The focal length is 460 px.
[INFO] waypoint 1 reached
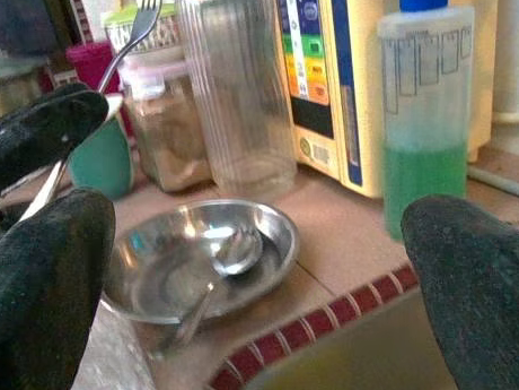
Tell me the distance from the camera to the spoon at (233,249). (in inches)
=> 15.1 inches
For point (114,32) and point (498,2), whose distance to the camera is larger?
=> Point (114,32)
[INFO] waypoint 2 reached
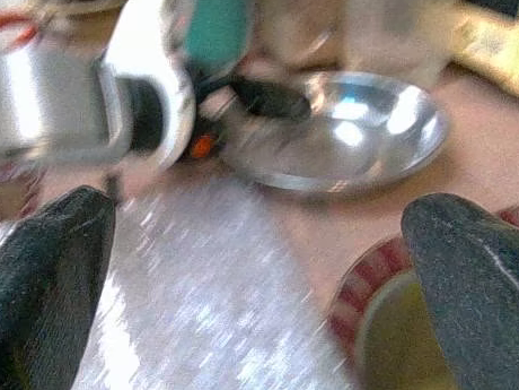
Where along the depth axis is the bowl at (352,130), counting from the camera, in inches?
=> 13.9 inches
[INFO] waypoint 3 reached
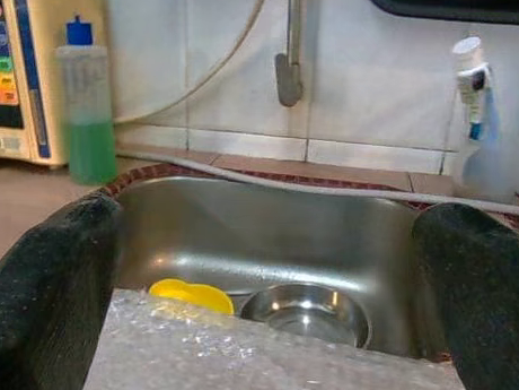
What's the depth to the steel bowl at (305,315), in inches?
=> 23.5 inches
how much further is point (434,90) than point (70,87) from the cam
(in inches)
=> 4.1 inches
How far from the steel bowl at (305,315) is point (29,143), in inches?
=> 16.7 inches
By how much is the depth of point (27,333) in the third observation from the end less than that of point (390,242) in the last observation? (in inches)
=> 21.2 inches
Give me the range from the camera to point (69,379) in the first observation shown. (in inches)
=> 2.9 inches
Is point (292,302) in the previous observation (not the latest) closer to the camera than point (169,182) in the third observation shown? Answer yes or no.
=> Yes
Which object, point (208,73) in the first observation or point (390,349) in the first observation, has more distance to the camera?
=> Point (208,73) in the first observation
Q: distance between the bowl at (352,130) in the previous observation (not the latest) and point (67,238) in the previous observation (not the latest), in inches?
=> 12.1 inches
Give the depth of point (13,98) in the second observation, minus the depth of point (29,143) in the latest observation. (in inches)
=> -14.5 inches
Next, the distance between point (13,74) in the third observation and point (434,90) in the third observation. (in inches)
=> 21.7 inches
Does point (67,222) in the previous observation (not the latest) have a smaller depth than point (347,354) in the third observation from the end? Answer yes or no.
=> Yes
